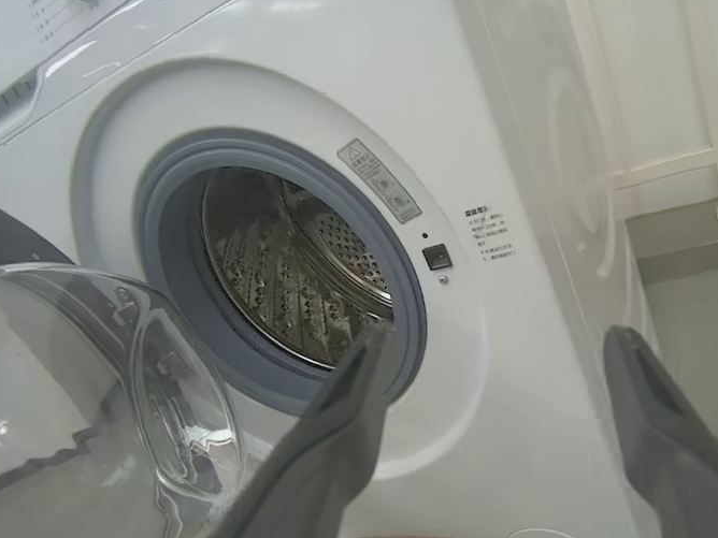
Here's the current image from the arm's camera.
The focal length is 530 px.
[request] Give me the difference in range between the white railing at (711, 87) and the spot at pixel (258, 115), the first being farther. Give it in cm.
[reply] 50.0 centimetres
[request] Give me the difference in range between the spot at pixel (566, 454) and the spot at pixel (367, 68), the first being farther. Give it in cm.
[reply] 7.3 centimetres
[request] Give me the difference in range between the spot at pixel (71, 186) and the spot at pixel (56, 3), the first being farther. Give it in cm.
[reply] 9.6 centimetres
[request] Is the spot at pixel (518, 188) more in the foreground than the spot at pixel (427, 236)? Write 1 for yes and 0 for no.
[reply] 1
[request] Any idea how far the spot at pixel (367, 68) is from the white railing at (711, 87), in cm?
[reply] 95.4 centimetres
